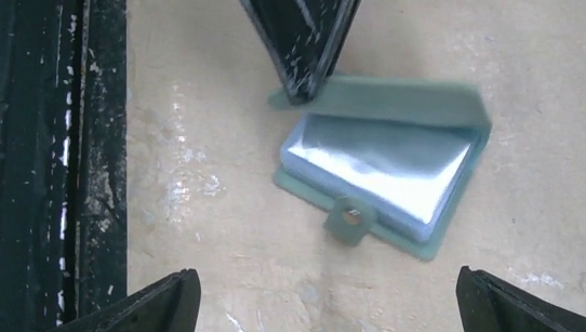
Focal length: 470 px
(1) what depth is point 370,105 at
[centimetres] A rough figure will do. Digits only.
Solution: 24
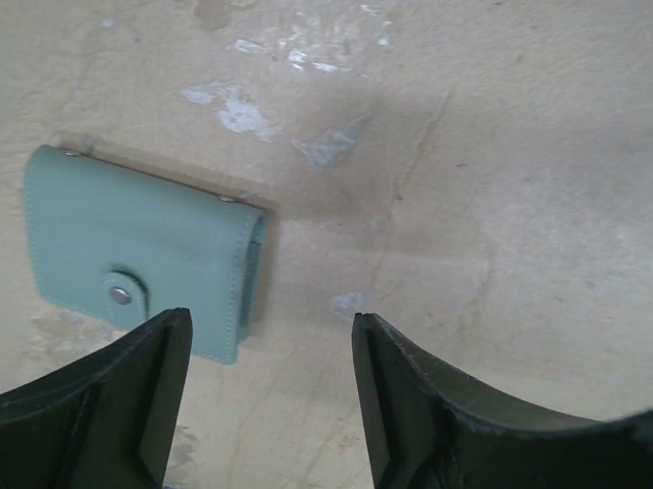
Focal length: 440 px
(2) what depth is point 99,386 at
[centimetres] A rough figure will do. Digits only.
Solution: 8
